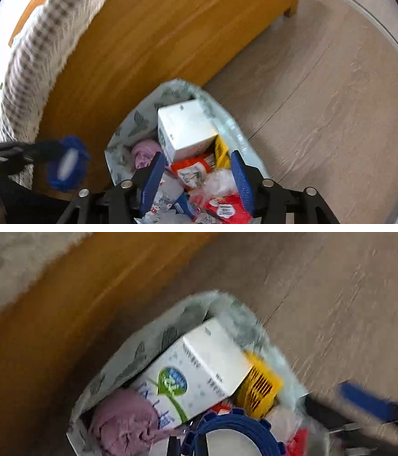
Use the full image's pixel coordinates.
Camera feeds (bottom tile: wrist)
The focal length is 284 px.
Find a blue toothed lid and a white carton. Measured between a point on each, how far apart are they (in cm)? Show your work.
Blue toothed lid: at (262, 447), depth ≈ 14.0 cm
White carton: at (203, 364), depth ≈ 28.7 cm
Gap in the image plane ≈ 5.3 cm
Depth gap = 28.7 - 14.0 = 14.7 cm
Total distance = √(gap in the image plane² + depth gap²) = √(5.3² + 14.7²) = 15.6 cm
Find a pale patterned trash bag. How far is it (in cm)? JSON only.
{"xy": [97, 387], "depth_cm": 25.9}
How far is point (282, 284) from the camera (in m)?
0.588
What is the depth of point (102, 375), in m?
0.252
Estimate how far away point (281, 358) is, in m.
0.322
